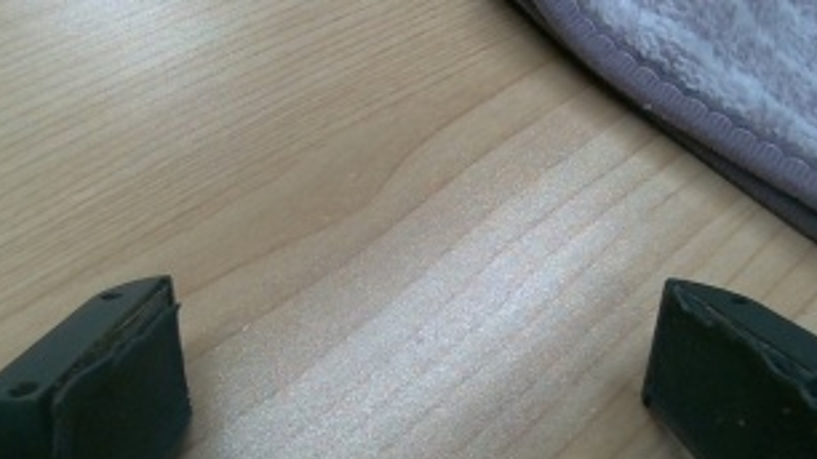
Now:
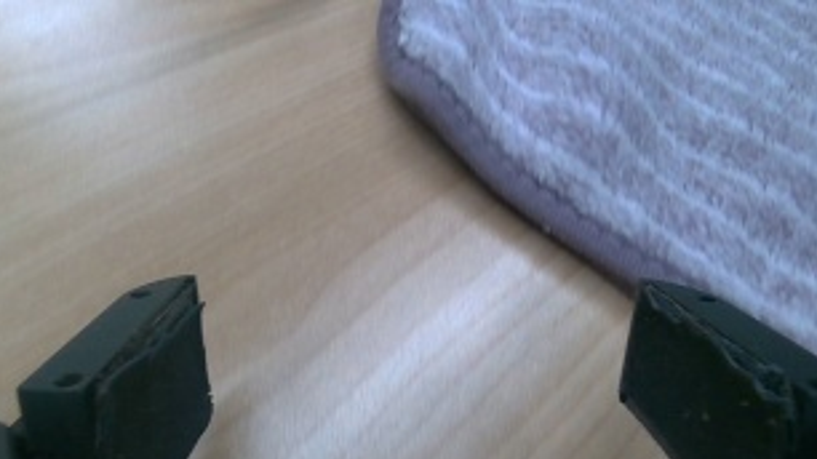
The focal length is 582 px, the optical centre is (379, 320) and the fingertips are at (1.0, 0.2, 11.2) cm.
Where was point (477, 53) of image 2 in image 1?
out of view
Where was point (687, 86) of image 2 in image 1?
out of view
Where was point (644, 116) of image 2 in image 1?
out of view
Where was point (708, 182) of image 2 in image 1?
out of view
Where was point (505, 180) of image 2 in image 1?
[602, 54]
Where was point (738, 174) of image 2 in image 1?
out of view
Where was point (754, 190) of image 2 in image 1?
out of view
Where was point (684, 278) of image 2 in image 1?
[805, 161]
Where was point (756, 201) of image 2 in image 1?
out of view
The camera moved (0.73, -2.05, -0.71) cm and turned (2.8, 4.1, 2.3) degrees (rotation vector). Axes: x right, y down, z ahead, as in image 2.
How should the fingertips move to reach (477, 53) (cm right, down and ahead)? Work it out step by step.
Match in image 1: out of view, so can't triangulate
Depth: about 15.3 cm
Right of the camera = (x - centre x) * depth / focal length = (477 - 379) * 15.3 / 582 = 2.6 cm
Down from the camera = (y - centre y) * depth / focal length = (53 - 320) * 15.3 / 582 = -7.0 cm
From the fingertips = (right, down, depth) - fingertips = (2.6, -7.0, 15.3) - (1.0, 0.2, 11.2) = (1.6, -7.2, 4.1) cm
Between the fingers? no
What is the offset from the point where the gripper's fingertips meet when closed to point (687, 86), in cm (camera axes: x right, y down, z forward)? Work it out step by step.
Match in image 1: out of view, so can't triangulate
Depth: about 15.9 cm
Right of the camera = (x - centre x) * depth / focal length = (687 - 379) * 15.9 / 582 = 8.4 cm
Down from the camera = (y - centre y) * depth / focal length = (86 - 320) * 15.9 / 582 = -6.4 cm
From the fingertips = (right, down, depth) - fingertips = (8.4, -6.4, 15.9) - (1.0, 0.2, 11.2) = (7.4, -6.6, 4.7) cm
Between the fingers? no
